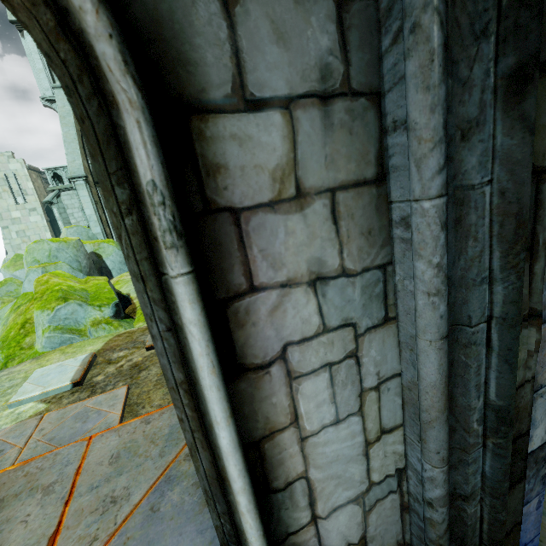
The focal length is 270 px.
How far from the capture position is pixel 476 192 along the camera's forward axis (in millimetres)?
768

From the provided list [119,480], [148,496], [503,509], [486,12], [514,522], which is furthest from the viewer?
[119,480]

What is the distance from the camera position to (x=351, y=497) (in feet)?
3.26

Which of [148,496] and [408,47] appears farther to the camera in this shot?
[148,496]

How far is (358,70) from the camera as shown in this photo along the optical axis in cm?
69

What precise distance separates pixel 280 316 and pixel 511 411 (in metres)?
0.91

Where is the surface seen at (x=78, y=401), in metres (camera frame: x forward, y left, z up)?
(4.18, 2.98, -1.96)

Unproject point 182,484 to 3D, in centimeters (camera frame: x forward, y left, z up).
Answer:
(238, 79, -184)

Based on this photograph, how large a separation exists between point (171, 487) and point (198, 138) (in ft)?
9.42

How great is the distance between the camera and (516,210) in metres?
0.76

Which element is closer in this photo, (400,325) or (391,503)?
(400,325)

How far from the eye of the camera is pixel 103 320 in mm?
7285

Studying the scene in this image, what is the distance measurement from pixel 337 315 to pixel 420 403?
1.69 feet

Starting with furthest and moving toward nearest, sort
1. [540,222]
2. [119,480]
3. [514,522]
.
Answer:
1. [119,480]
2. [514,522]
3. [540,222]

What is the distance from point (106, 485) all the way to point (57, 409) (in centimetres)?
215

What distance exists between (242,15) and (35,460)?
4.27 m

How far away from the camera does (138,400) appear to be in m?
3.94

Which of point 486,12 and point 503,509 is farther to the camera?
point 503,509

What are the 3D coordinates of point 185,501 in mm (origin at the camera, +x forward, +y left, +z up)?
(2229, 714, -1863)

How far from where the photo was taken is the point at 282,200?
691 millimetres

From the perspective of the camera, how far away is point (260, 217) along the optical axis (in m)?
0.67

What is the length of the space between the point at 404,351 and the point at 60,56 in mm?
1278

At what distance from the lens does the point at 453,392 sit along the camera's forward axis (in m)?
0.99
